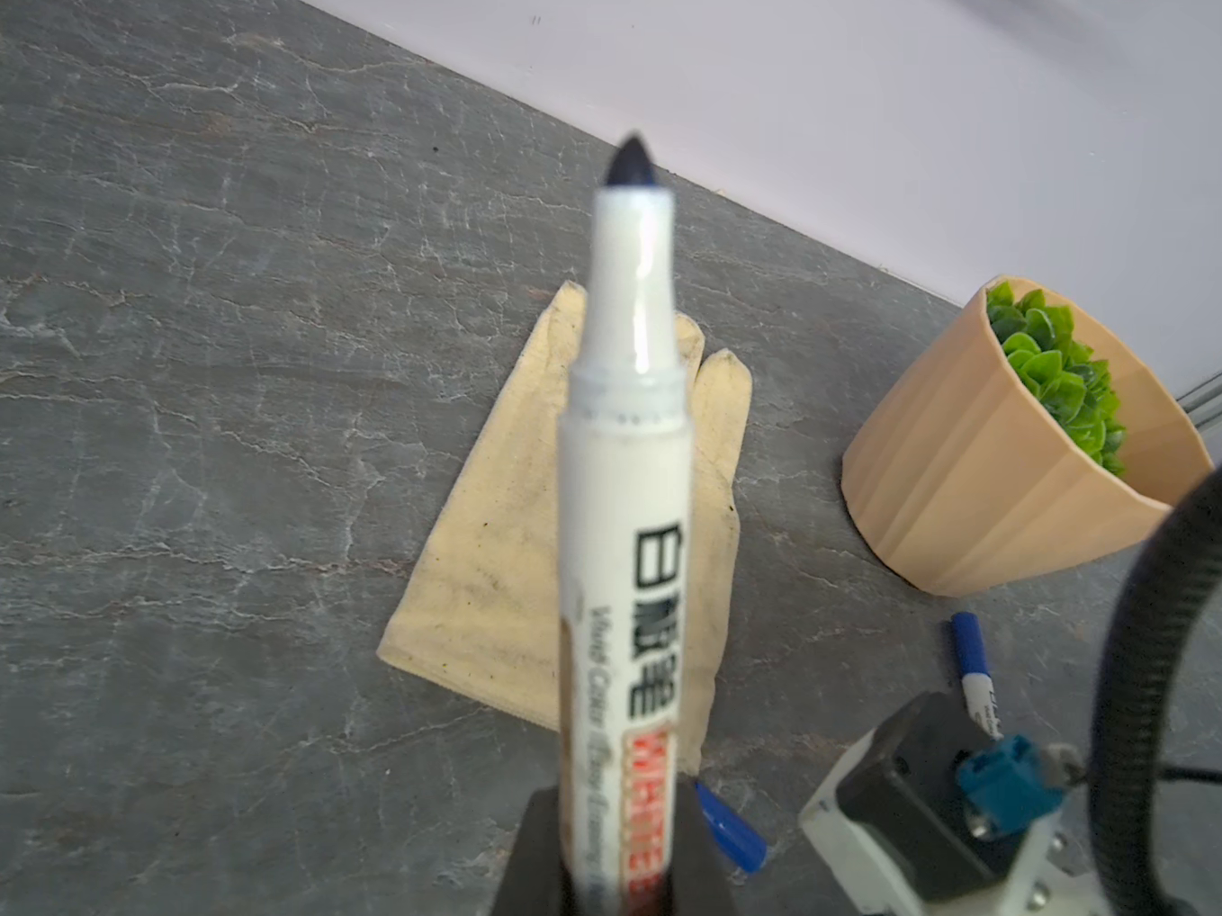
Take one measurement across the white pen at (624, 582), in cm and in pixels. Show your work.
Actual size ≈ 1.2 cm
Edges: (560, 582), (684, 582)
Size in the image = 684 − 560 = 124 px
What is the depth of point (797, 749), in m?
0.271
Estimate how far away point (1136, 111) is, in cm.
47.9
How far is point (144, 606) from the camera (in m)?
0.206
